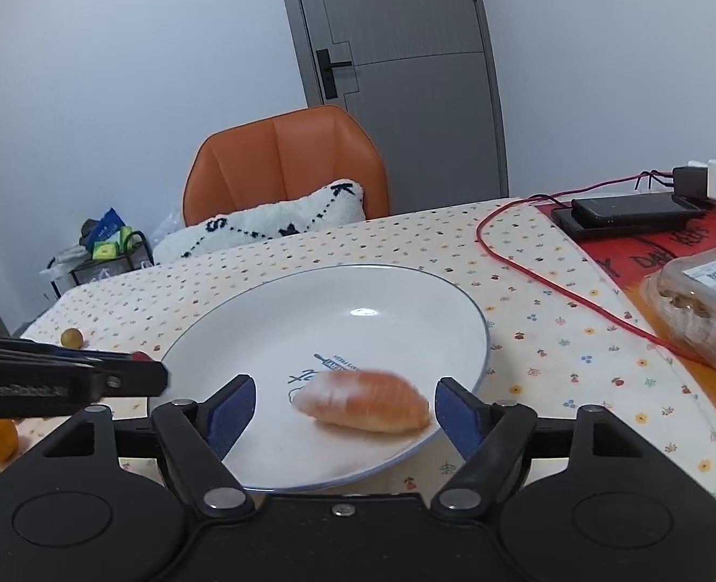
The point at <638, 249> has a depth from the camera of 0.34 meters.
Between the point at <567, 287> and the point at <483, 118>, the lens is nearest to the point at <567, 287>.
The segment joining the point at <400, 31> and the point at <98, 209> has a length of 1.83 meters.
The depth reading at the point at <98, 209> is 1.87 meters.
